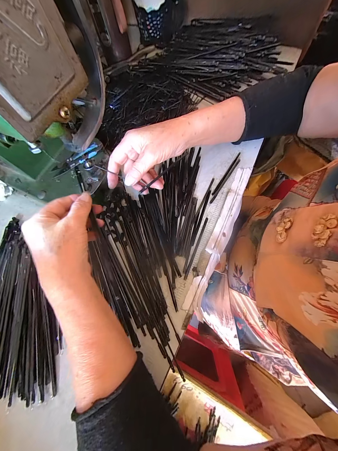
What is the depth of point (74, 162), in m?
0.291
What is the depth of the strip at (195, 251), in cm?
25.1
